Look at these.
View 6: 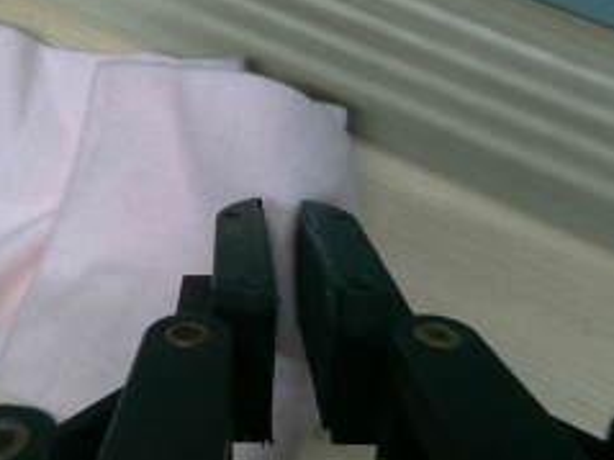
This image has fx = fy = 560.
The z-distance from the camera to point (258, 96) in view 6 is 0.11 metres.
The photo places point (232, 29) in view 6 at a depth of 0.14 metres.
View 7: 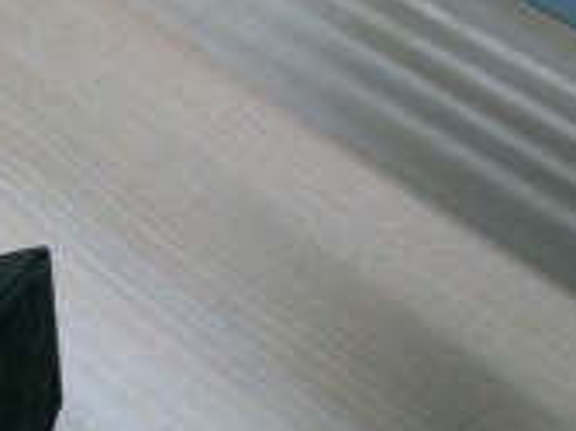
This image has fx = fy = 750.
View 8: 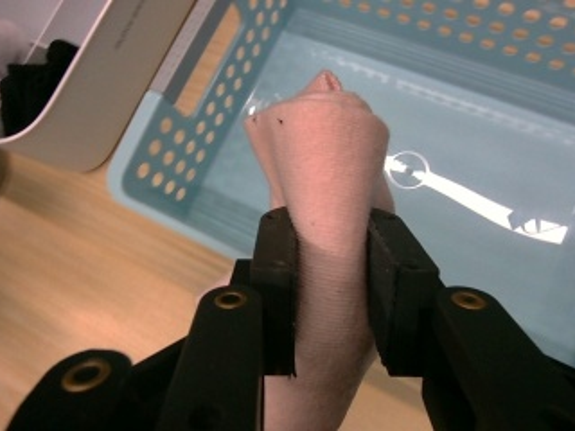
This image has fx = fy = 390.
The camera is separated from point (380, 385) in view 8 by 0.25 metres.
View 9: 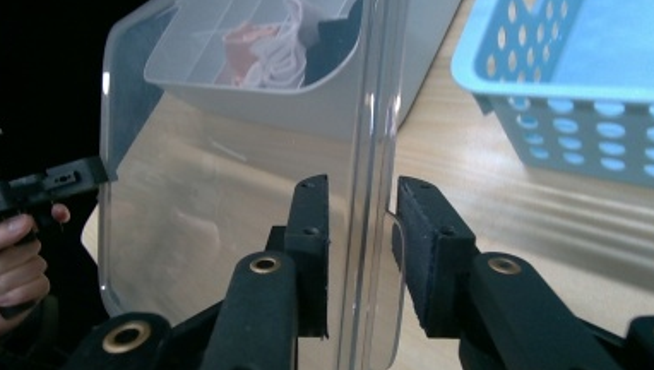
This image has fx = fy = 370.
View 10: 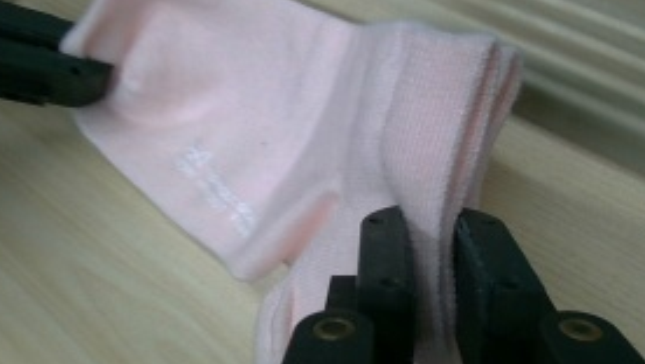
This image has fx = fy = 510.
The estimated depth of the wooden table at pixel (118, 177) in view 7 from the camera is 0.17 metres.
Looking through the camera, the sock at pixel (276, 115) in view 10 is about 0.17 metres away.
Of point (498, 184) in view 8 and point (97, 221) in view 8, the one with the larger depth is point (97, 221) in view 8.
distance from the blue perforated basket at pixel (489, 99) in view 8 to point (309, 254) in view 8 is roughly 0.25 metres
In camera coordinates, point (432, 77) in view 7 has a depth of 0.16 metres.
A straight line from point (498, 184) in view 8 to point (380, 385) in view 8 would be 0.15 metres long.
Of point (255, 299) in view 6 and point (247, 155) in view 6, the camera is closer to point (255, 299) in view 6.
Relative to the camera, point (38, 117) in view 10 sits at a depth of 0.23 metres.
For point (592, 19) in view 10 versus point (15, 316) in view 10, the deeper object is point (15, 316) in view 10.
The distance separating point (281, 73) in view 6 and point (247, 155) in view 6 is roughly 0.03 metres.
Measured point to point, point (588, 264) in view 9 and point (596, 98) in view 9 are 0.09 metres apart.
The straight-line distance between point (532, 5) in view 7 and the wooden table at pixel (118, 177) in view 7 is 0.10 metres.
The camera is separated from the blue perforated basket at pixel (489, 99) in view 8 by 0.27 metres.
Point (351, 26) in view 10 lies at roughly 0.15 metres from the camera.
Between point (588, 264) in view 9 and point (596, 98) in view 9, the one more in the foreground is point (596, 98) in view 9.
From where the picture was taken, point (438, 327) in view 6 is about 0.08 metres away.
